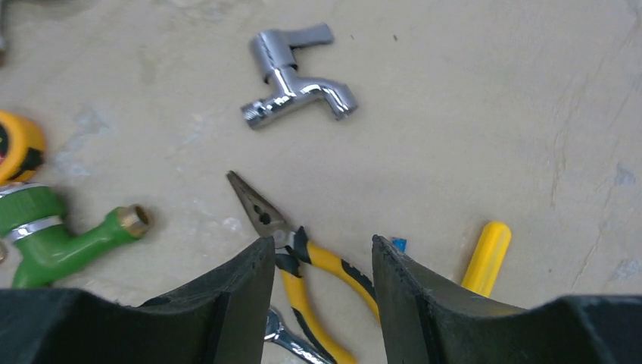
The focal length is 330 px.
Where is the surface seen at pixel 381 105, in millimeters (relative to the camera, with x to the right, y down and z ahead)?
(43, -63, 259)

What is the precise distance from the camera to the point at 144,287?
0.24 meters

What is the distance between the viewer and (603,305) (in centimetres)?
3.3

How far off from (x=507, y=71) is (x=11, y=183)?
0.39 metres

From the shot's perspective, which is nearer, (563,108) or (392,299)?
(392,299)

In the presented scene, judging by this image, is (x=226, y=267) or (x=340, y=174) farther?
(x=340, y=174)

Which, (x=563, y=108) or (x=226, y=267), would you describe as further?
(x=563, y=108)

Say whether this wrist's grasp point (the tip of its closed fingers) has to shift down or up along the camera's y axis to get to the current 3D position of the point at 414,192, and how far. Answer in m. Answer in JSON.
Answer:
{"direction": "up", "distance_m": 0.021}

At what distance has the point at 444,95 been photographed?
0.855ft

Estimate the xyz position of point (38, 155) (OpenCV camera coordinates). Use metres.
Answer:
(-0.216, -0.023, 0.243)

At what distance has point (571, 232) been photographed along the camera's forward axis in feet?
0.81

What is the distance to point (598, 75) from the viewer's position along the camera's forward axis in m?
0.27

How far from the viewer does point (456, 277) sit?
241 mm

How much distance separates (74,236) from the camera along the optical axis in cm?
24.1

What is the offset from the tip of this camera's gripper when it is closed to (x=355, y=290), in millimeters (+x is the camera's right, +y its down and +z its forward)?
(22, 46, 81)

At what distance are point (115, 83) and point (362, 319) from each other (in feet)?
0.87

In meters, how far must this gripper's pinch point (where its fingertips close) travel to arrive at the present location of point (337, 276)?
0.09

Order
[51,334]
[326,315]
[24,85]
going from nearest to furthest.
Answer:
[51,334] → [326,315] → [24,85]

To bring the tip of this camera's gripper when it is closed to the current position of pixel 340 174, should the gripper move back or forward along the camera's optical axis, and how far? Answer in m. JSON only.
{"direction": "forward", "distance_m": 0.103}

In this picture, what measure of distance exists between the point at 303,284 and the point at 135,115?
18.5cm

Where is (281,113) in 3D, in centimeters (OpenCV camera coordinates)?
(-3.5, -5.5, 24.8)

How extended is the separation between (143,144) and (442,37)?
0.832ft

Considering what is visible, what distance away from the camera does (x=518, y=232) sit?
24.6cm

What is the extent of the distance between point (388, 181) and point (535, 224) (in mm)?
116

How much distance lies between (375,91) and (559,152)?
0.15m

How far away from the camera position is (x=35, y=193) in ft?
0.72

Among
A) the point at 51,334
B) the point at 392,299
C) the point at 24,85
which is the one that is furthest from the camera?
the point at 24,85
